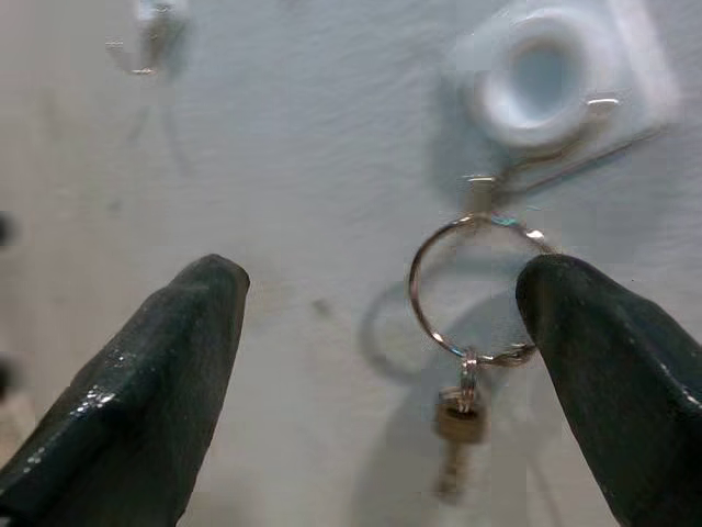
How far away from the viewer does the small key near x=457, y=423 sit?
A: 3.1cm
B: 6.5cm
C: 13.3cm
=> C
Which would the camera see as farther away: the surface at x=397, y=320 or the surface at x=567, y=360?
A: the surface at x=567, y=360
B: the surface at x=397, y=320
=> B
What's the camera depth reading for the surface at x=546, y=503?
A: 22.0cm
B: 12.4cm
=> B
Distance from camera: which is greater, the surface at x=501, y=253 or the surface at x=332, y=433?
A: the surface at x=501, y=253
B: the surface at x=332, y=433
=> B
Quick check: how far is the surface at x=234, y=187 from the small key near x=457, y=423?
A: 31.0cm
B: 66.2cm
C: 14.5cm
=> C
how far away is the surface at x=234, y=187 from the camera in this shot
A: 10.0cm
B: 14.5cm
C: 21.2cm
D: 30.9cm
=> C
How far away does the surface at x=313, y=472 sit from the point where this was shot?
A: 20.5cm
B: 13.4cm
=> A
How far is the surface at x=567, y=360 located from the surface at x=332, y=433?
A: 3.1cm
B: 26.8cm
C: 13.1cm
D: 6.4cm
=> C
